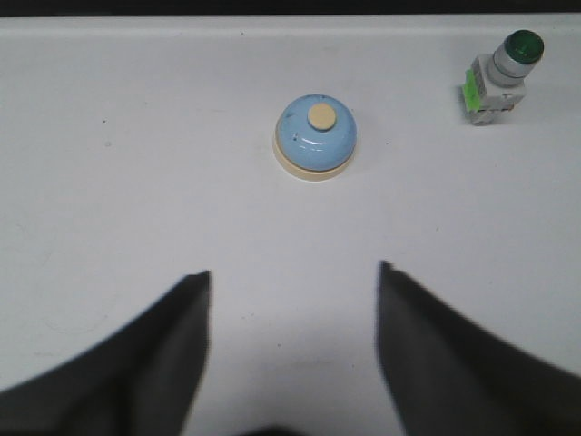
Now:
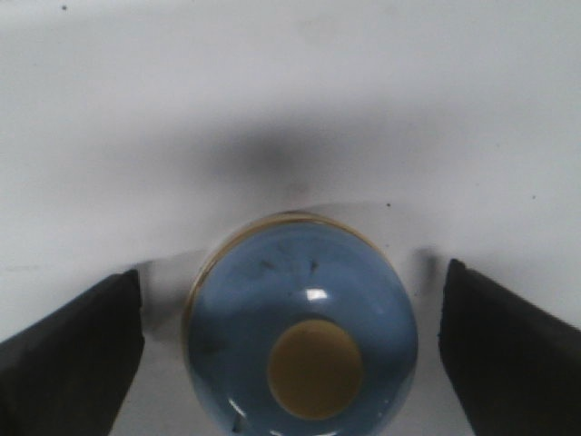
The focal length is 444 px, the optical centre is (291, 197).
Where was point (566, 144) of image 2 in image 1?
[423, 99]
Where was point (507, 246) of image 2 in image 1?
[398, 131]
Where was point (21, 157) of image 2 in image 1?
[218, 77]
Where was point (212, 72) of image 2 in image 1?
[289, 59]
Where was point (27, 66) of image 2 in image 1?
[224, 50]
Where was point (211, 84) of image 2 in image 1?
[288, 63]
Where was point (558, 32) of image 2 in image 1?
[422, 61]
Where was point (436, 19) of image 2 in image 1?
[374, 52]
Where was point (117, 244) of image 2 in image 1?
[248, 109]
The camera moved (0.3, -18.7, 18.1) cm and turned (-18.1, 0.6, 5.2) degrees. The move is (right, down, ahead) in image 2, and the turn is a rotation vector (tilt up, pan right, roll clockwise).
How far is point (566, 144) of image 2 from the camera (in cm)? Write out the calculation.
Match in image 1: (423, 99)
Lens distortion: small
Without the rotation = (423, 99) rotated by (18.1, -0.6, -5.2) degrees = (418, -78)
Parallax in y = -78 - 144 = -222 px
Pixels from centre = -78 - 197 = -275 px
Depth = (focal length * move down - pixels from centre * move ahead) / parallax = (444 * (-18.7) - (-275) * 18.1) / (-222) = (-8302.8 - (-4977.5)) / (-222) = -3325.3 / (-222) = 15.0 cm
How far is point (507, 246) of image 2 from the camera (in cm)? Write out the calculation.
Match in image 1: (398, 131)
Lens distortion: small
Without the rotation = (398, 131) rotated by (18.1, -0.6, -5.2) degrees = (391, -35)
Parallax in y = -35 - 246 = -281 px
Pixels from centre = -35 - 197 = -232 px
Depth = (focal length * move down - pixels from centre * move ahead) / parallax = (444 * (-18.7) - (-232) * 18.1) / (-281) = (-8302.8 - (-4199.2)) / (-281) = -4103.6 / (-281) = 14.6 cm
